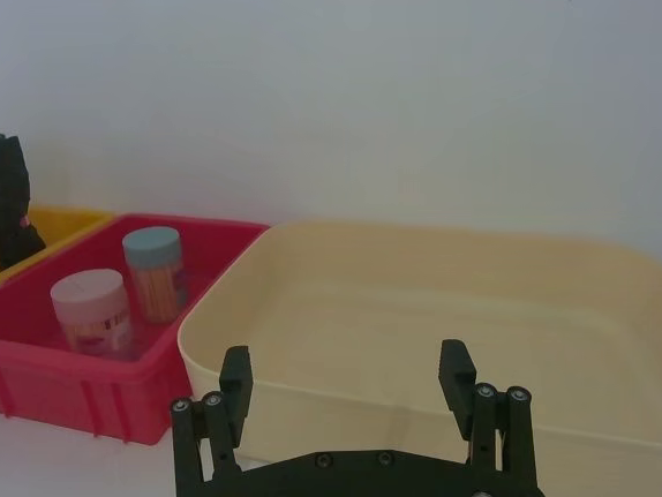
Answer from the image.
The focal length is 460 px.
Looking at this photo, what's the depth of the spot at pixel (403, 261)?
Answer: 46.2 centimeters
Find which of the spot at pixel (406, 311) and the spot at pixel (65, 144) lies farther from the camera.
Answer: the spot at pixel (65, 144)
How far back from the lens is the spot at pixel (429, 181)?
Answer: 44.1 centimeters
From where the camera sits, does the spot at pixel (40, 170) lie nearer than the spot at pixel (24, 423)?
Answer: no
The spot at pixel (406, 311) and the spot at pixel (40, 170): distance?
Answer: 48.9 centimeters
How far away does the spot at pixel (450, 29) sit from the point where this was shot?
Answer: 37.8 centimeters
